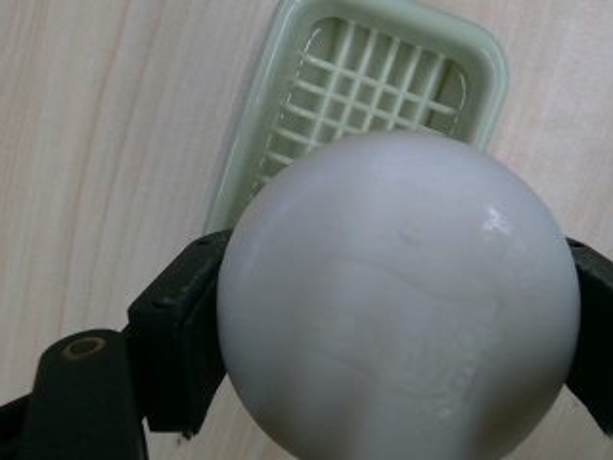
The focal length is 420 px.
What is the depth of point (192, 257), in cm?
8.3
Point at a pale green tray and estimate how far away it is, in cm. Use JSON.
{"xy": [372, 64], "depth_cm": 15.9}
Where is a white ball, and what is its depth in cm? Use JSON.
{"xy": [399, 284], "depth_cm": 6.5}
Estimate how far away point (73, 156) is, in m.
0.182
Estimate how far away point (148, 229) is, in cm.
18.5
